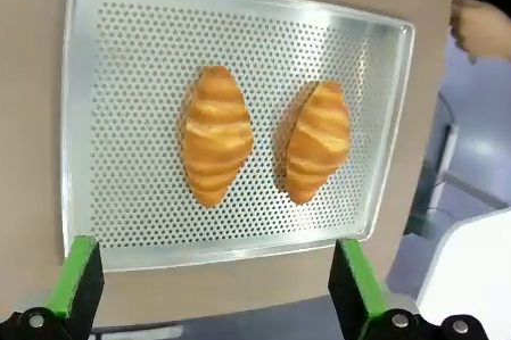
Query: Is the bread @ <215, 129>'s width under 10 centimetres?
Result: yep
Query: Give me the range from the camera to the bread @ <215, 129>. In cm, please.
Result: Somewhere near 38.5 centimetres.
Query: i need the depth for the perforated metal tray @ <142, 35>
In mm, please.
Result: Looks like 380 millimetres.
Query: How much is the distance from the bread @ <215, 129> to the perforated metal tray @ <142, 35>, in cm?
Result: Estimated: 11.2 centimetres.
